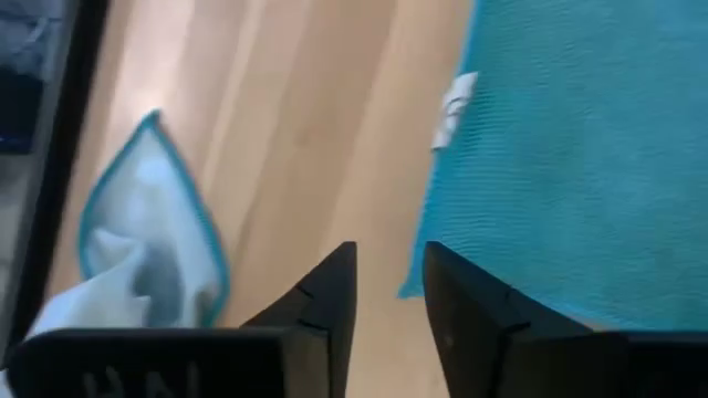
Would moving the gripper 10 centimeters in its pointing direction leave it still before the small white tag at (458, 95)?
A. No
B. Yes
A.
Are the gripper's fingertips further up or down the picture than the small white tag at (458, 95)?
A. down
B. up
A.
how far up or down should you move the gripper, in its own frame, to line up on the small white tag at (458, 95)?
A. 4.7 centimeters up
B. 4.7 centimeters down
A.
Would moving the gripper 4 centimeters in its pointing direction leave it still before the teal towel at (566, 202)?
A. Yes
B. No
B.
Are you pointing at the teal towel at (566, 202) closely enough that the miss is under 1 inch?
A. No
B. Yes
A.
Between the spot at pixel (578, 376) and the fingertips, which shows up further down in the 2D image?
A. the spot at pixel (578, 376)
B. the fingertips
A.
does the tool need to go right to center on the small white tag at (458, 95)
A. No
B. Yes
B.
